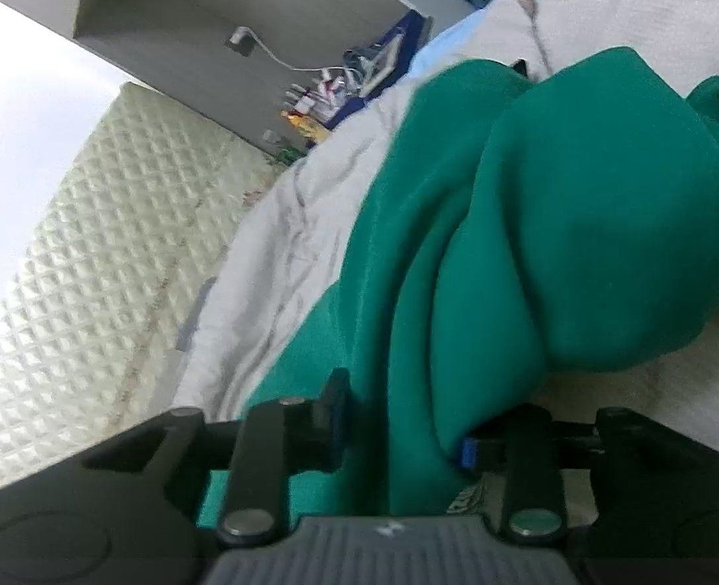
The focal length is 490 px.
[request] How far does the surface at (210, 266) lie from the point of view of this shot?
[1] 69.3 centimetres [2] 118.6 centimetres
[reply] [2] 118.6 centimetres
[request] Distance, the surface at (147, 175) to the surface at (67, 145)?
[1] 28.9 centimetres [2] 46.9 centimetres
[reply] [1] 28.9 centimetres
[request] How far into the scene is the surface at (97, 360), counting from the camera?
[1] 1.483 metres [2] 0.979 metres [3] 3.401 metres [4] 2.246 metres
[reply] [2] 0.979 metres
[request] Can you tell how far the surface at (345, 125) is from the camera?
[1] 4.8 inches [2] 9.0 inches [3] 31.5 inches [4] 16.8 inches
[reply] [3] 31.5 inches
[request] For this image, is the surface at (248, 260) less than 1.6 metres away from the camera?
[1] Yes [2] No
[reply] [1] Yes
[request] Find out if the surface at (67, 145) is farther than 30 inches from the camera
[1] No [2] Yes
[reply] [2] Yes
